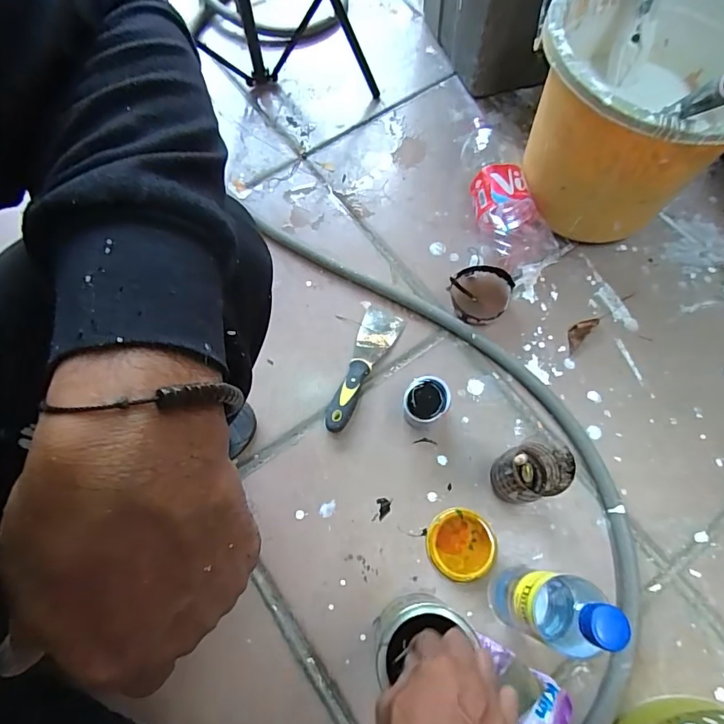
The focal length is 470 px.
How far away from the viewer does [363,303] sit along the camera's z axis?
2.275 feet

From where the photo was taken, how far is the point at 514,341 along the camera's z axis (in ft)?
2.176

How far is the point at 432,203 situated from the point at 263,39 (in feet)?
1.703

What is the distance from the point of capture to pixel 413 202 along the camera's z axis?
76.1 cm

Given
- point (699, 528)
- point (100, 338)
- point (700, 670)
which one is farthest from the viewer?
point (699, 528)

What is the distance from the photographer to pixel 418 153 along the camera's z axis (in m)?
0.793

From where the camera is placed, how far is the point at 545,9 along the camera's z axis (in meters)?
0.562

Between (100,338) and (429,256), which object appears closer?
(100,338)

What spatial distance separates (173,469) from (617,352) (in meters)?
0.659

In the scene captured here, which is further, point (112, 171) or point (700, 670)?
point (700, 670)

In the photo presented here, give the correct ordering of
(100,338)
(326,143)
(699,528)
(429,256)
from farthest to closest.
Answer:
(326,143) → (429,256) → (699,528) → (100,338)

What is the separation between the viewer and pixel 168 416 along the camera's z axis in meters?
0.153

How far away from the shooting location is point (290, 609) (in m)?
0.545

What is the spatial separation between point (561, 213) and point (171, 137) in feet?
1.992

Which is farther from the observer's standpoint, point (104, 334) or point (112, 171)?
point (112, 171)

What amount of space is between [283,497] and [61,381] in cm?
47.7

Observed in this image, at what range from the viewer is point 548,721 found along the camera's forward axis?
0.490 meters

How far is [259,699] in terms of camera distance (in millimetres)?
511

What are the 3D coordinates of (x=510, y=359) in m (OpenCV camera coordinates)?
(0.209, -0.004, 0.656)

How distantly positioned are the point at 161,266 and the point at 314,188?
0.655 meters

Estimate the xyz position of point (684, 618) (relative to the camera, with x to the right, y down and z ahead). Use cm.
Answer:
(37.4, 29.8, 53.7)

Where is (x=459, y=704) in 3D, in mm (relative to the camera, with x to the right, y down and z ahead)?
(68, 237, 320)

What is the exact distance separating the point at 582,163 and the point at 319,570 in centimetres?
59.7
